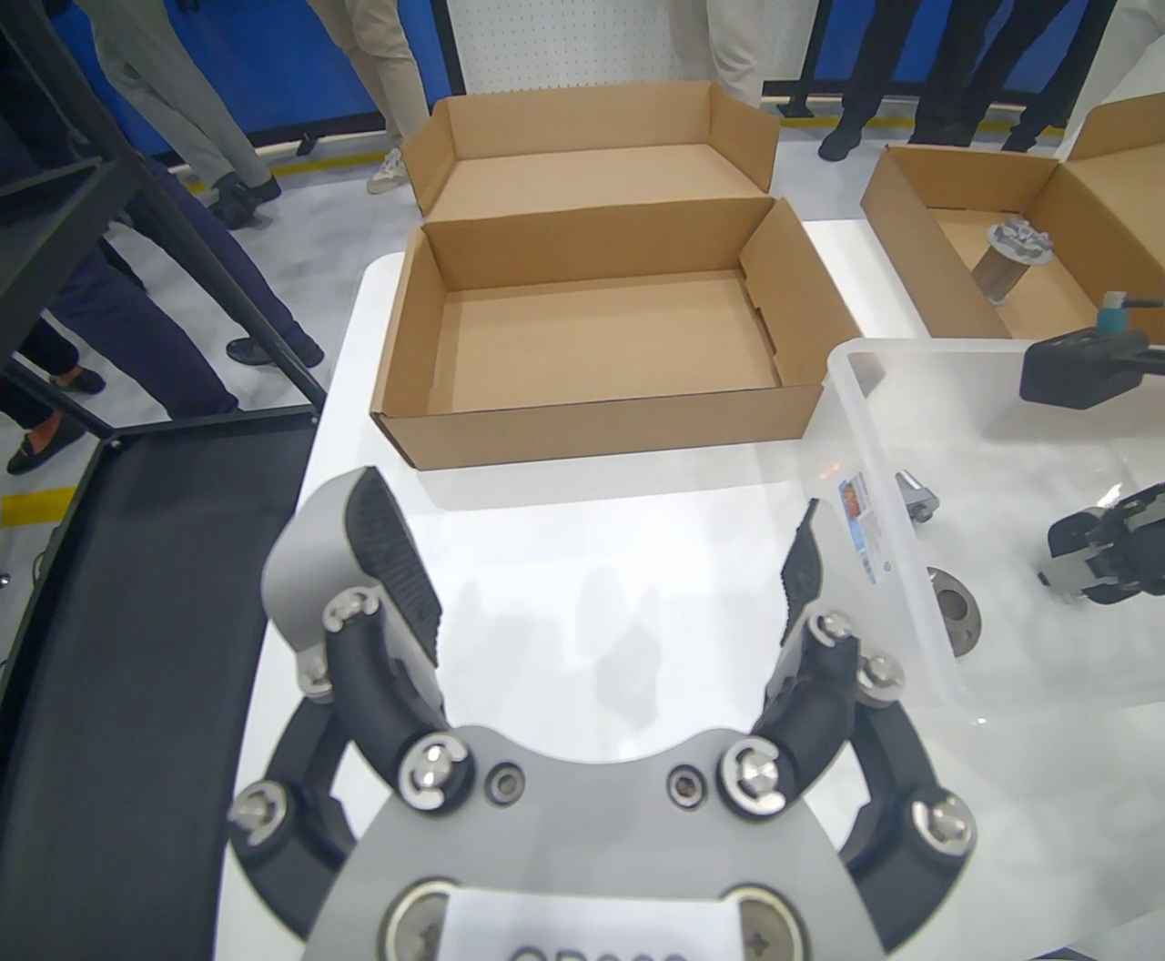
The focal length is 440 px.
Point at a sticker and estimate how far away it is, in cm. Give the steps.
Pixel: (856, 499)
Edge pixels: (848, 480), (879, 573)
Apparent span = sqrt((879 - 848)^2 + (573 - 480)^2) = 98 px
Physical span: about 5.2 cm
Distance from the camera = focal length * physical span / apparent span = 440 * 5.2 / 98 = 23.3 cm
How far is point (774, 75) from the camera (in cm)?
169.6
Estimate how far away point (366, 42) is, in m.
1.088
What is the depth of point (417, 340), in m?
0.329
